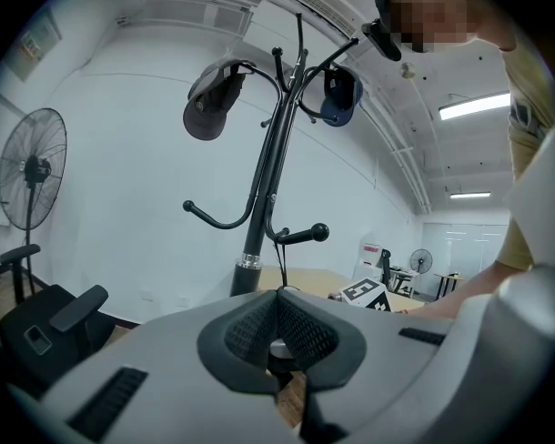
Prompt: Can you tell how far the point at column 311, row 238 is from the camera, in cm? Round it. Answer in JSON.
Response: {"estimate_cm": 16}

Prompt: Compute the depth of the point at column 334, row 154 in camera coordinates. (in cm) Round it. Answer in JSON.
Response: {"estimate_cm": 153}

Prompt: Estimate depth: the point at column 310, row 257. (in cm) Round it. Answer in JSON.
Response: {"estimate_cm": 138}

